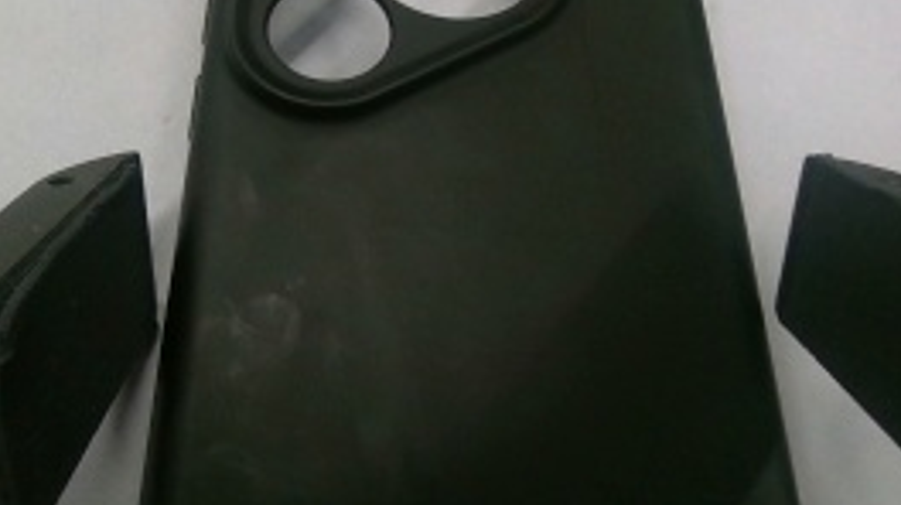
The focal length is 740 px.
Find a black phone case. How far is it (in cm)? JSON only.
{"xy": [465, 411], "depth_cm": 8.8}
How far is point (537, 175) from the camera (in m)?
0.101
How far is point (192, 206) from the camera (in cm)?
9.6
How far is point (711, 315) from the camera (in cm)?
9.5
